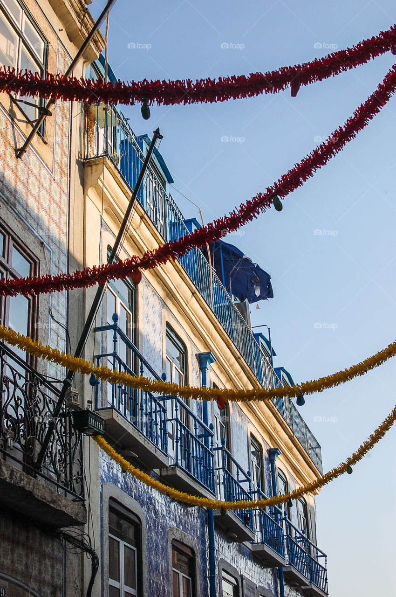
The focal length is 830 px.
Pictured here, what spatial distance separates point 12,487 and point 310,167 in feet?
10.5

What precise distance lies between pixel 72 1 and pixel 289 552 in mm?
10638

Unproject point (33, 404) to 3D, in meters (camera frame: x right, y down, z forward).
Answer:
(-1.37, 0.88, 6.90)

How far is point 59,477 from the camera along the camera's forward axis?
23.2 feet

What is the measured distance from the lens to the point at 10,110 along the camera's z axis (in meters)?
8.30

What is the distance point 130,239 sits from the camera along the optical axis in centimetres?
1066

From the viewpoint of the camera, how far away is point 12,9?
878 cm

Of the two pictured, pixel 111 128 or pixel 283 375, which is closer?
pixel 111 128

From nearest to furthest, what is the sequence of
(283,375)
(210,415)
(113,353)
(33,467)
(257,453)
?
(33,467) < (113,353) < (210,415) < (257,453) < (283,375)

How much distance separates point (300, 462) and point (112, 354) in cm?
1139

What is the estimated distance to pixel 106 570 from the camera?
820 centimetres

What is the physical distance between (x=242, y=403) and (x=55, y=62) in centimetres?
764

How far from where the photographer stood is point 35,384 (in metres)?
7.02

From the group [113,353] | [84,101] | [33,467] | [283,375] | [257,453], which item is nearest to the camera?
[84,101]

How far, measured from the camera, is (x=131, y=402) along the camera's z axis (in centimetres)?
956

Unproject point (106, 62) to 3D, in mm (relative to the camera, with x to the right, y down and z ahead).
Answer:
(-967, -2493, 8781)

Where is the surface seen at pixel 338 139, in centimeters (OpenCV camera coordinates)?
(88, -100, 523)

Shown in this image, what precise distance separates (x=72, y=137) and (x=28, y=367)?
3853 mm

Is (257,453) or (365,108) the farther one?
(257,453)

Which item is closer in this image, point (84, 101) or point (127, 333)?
point (84, 101)

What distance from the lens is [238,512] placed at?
13.1 meters

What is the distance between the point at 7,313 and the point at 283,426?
416 inches

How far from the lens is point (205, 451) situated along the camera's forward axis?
11430 millimetres
